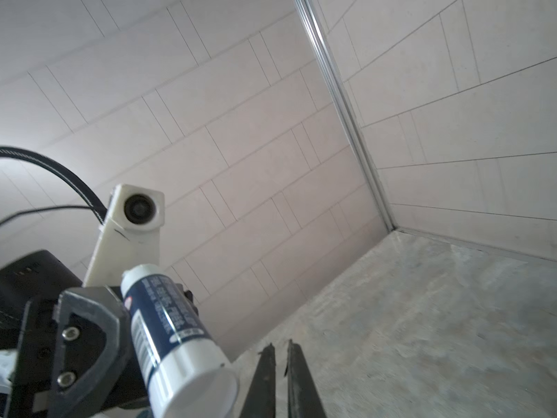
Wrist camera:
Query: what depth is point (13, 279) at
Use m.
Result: 0.187 meters, roughly.
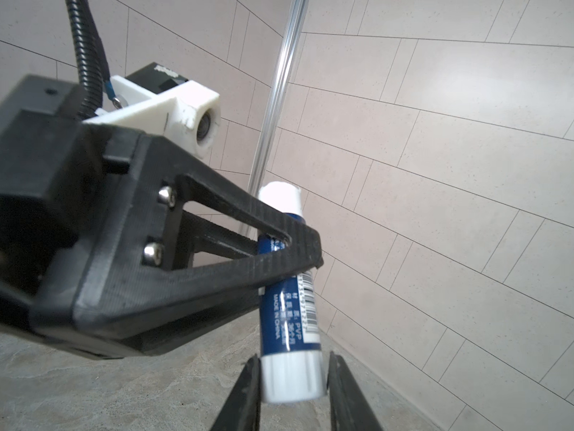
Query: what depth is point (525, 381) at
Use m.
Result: 0.430 meters, roughly.
